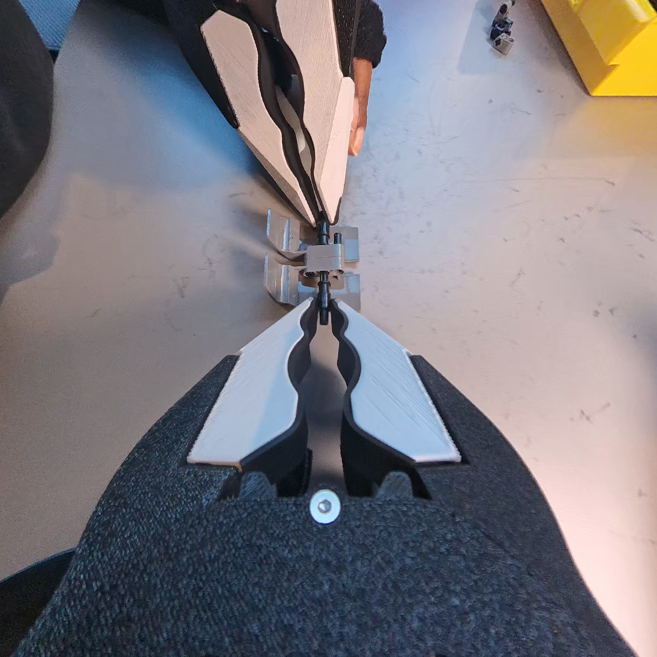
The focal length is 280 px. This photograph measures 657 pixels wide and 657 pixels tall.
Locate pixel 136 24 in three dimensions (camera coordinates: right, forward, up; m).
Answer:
(-0.142, 0.203, 0.224)

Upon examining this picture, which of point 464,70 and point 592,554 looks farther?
point 464,70

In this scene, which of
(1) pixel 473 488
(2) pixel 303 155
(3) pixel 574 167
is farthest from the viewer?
(3) pixel 574 167

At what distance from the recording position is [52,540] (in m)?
0.12

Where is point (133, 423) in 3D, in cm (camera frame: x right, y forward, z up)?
(-9.3, 13.2, -4.5)

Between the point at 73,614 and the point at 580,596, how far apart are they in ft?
0.26

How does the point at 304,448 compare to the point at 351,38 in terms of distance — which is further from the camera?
the point at 351,38

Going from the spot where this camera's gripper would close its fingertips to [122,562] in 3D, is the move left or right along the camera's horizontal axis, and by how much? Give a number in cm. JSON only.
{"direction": "left", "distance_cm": 3.5}

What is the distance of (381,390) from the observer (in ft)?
0.27

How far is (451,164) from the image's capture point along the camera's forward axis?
0.20 meters

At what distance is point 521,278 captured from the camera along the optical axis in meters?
0.18

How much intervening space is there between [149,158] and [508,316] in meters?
0.24

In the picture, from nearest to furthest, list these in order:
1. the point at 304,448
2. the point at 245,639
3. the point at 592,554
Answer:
1. the point at 245,639
2. the point at 304,448
3. the point at 592,554

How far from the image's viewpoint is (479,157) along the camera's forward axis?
20.4 centimetres

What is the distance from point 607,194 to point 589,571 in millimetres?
245

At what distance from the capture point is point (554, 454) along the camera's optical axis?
0.15 meters

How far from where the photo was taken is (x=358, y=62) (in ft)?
0.45

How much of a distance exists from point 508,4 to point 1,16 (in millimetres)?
360

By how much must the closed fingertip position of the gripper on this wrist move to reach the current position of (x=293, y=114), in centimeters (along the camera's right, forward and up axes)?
(-2.2, 2.0, 12.0)

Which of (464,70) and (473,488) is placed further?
(464,70)

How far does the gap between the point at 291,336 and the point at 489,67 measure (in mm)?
298

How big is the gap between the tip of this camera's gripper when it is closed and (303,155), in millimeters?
111

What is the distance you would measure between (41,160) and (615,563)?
0.39 meters

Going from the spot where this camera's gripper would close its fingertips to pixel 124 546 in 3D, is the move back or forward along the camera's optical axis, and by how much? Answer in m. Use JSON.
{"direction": "back", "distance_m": 0.103}

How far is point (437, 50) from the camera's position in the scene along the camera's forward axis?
0.23 m

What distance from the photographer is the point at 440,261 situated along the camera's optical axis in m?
0.18

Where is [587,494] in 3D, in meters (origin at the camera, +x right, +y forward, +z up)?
(0.137, 0.146, -0.088)
